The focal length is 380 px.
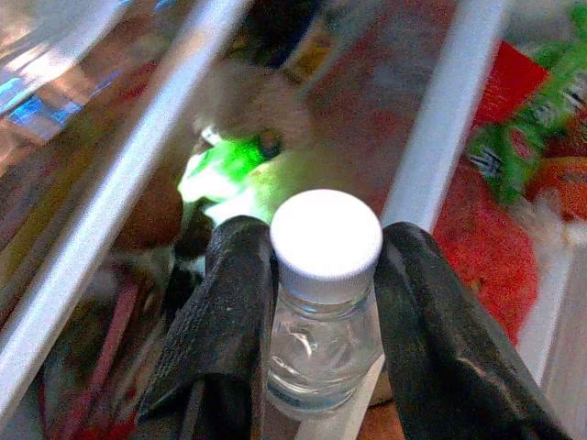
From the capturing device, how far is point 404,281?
0.244ft

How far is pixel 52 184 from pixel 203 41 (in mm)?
74

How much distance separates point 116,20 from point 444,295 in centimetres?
11.7

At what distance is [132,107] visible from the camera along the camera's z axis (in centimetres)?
12.9

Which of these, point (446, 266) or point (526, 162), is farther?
point (526, 162)

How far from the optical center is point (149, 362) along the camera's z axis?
1.333 feet

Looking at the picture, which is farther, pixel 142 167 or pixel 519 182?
pixel 519 182

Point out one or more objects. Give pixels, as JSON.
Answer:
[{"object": "small water bottle", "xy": [323, 276]}]

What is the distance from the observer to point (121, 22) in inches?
4.47

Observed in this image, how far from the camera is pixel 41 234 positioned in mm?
121

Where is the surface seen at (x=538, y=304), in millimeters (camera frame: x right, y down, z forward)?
(216, 77, 331)

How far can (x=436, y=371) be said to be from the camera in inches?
2.43

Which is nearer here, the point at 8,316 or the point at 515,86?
the point at 8,316

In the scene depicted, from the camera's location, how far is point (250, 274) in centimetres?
7.2

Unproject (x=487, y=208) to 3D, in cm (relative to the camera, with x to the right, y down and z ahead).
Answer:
(17.2, -0.9, 33.7)

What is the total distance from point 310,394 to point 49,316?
8.8cm

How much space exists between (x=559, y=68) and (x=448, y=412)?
1.202 ft

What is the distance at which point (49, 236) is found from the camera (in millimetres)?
121
